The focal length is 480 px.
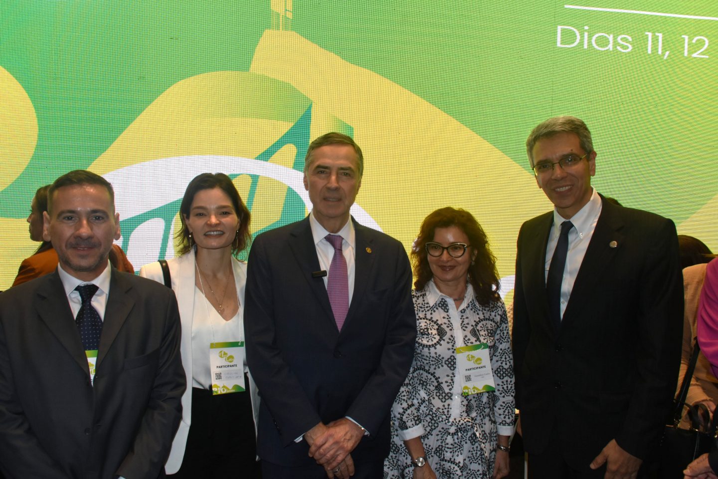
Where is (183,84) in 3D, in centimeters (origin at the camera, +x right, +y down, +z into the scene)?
(-127, -112, 346)

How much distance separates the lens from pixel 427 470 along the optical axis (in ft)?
6.73

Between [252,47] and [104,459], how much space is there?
2.86 meters

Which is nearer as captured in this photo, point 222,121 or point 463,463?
point 463,463

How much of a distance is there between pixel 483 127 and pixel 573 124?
1636 mm

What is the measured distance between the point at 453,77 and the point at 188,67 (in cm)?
196

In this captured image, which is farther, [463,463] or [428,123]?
[428,123]

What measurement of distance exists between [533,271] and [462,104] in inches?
75.3

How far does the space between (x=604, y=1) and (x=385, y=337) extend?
331 cm

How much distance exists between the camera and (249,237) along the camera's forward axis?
256 centimetres

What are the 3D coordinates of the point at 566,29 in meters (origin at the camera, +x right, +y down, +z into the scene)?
(1.59, -1.61, 3.66)

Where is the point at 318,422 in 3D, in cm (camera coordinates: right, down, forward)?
(-15, 69, 180)

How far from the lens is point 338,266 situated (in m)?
2.01

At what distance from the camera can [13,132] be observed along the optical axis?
340 centimetres

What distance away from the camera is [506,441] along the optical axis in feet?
7.20

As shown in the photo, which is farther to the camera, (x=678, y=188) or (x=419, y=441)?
(x=678, y=188)

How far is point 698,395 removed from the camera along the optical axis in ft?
7.50

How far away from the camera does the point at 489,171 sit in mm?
3623

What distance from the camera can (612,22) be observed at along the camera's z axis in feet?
12.1

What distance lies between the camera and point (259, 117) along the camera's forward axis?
350 cm

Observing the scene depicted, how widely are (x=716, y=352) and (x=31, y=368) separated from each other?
227cm
